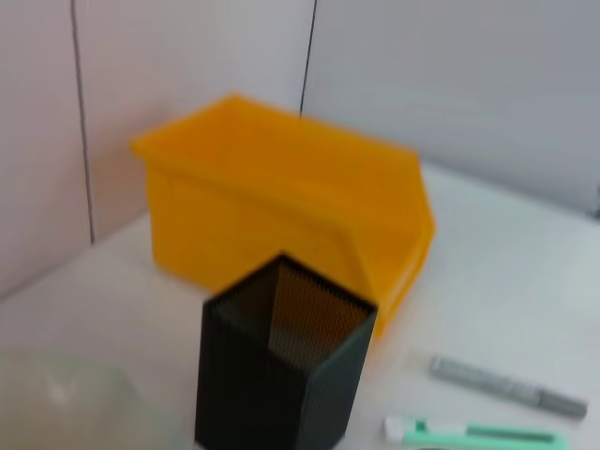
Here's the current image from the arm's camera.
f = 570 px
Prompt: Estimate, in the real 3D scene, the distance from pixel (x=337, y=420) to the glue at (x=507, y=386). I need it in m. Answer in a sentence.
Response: The vector from pixel (x=337, y=420) to the glue at (x=507, y=386) has a length of 0.148 meters.

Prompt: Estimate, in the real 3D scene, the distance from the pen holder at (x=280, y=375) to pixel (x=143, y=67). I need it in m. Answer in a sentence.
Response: The vector from the pen holder at (x=280, y=375) to pixel (x=143, y=67) has a length of 0.314 meters.

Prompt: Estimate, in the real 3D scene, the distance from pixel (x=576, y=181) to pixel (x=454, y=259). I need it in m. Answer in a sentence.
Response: The vector from pixel (x=576, y=181) to pixel (x=454, y=259) has a length of 0.235 meters.

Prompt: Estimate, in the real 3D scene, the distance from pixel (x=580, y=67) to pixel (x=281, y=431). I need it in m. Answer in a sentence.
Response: The vector from pixel (x=580, y=67) to pixel (x=281, y=431) has a length of 0.546 meters.

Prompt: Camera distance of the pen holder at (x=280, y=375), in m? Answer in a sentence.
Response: Along the camera's viewing axis, the pen holder at (x=280, y=375) is 0.287 meters out.

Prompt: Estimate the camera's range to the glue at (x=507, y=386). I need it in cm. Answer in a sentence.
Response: The distance between the lens and the glue at (x=507, y=386) is 42.1 centimeters.

